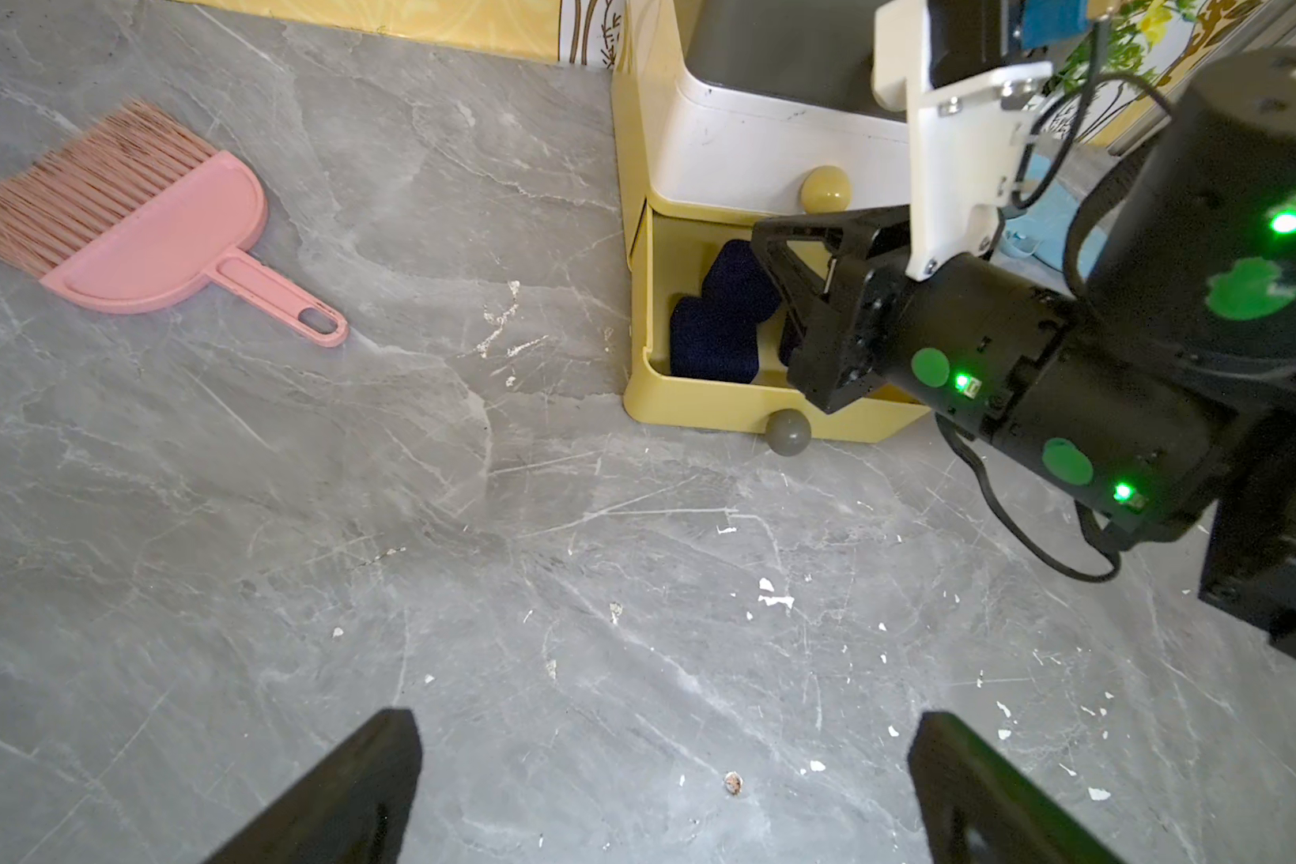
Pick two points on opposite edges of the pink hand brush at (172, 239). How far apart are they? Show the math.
True span ~ 20.3 cm
Edge pixels: (39, 161), (343, 340)
Span in the image = sqrt((343 - 39)**2 + (340 - 161)**2) = 353 px
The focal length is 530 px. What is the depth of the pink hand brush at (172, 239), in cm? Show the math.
Depth = focal length * true span / span in the image = 530 * 20.3 / 353 = 30.5 cm
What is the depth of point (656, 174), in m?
0.32
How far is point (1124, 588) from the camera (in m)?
0.40
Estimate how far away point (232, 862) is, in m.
0.06
